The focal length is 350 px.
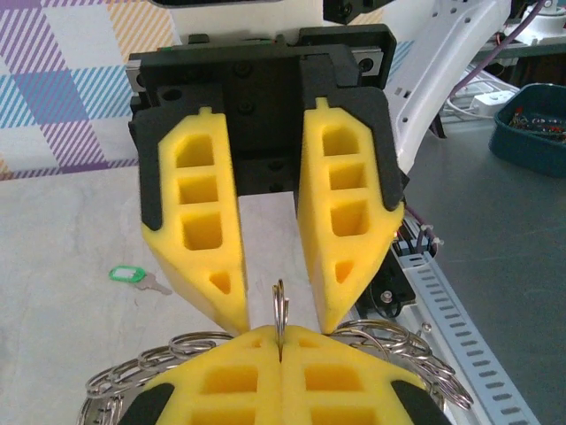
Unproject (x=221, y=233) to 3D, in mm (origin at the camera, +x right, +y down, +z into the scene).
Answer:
(-16, 5, 97)

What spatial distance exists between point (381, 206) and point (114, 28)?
594 millimetres

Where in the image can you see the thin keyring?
(280, 300)

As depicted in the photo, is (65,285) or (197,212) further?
(65,285)

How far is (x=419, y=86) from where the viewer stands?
342 mm

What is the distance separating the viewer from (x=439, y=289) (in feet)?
1.358

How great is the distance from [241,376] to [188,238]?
0.041 meters

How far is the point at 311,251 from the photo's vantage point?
107 millimetres

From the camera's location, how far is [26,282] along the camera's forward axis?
43.8cm

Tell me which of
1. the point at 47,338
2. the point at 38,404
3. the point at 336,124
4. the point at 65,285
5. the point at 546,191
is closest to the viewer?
the point at 336,124

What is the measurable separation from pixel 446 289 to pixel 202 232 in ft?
1.300

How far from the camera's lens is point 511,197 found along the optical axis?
533mm

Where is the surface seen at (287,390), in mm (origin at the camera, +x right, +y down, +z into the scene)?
(2, 31, 62)

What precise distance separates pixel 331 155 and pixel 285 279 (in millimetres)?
337

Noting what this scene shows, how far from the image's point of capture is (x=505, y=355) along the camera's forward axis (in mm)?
352

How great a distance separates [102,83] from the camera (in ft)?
1.908

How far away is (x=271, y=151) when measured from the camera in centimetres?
14.3

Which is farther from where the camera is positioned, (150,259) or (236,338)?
(150,259)

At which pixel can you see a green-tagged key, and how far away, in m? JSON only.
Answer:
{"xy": [133, 275], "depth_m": 0.440}
